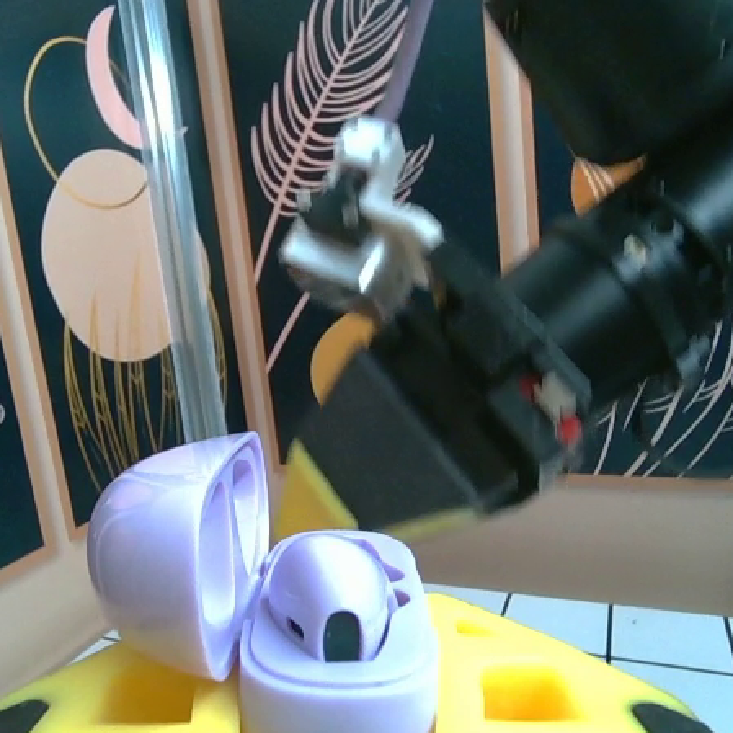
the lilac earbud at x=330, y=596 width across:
14 millimetres.
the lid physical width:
20 millimetres.
